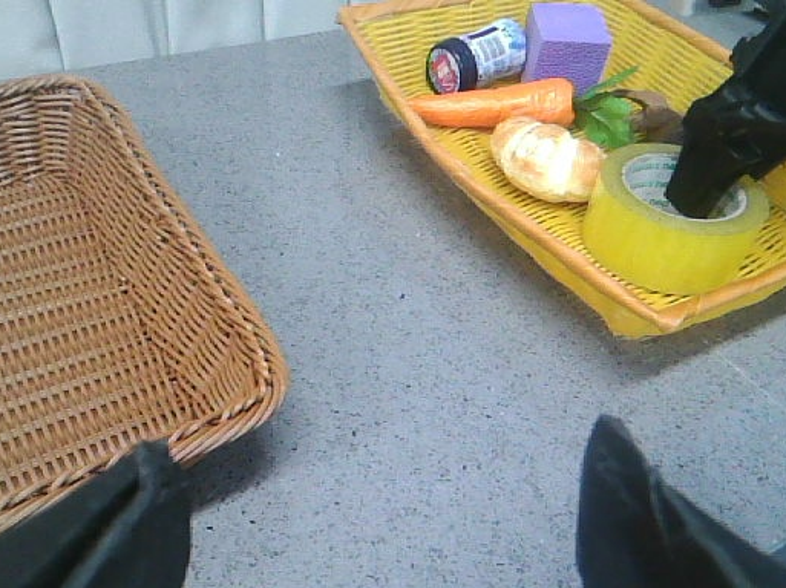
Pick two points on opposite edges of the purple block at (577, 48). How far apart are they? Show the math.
Actual size ≈ 6.7 cm
Edge pixels: (528, 45), (609, 50)
Size in the image = √((609 - 528)² + (50 - 45)²) = 81 px
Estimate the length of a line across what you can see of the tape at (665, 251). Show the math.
Actual size ≈ 10.4 cm
Edge pixels: (595, 187), (745, 256)
Size in the image = √((745 - 595)² + (256 - 187)²) = 165 px
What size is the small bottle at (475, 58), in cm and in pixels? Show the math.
Actual size ≈ 8.8 cm
Edge pixels: (428, 76), (524, 41)
Size in the image = √((524 - 428)² + (76 - 41)²) = 102 px
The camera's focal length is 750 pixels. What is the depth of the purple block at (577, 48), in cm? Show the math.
Distance from the camera = focal length × actual size / size in the image = 750 × 6.7 / 81 = 62.0 cm
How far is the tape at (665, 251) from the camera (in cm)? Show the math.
Distance from the camera = focal length × actual size / size in the image = 750 × 10.4 / 165 = 47.3 cm
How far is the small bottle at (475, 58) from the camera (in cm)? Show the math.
Distance from the camera = focal length × actual size / size in the image = 750 × 8.8 / 102 = 64.7 cm
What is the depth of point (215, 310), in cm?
38.5
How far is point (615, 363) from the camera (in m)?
0.458
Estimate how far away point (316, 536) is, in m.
0.361
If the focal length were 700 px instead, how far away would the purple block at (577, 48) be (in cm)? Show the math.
Distance from the camera = focal length × actual size / size in the image = 700 × 6.7 / 81 = 57.9 cm
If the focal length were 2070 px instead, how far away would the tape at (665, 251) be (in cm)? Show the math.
Distance from the camera = focal length × actual size / size in the image = 2070 × 10.4 / 165 = 130.5 cm
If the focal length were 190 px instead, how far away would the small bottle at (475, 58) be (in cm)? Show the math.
Distance from the camera = focal length × actual size / size in the image = 190 × 8.8 / 102 = 16.4 cm
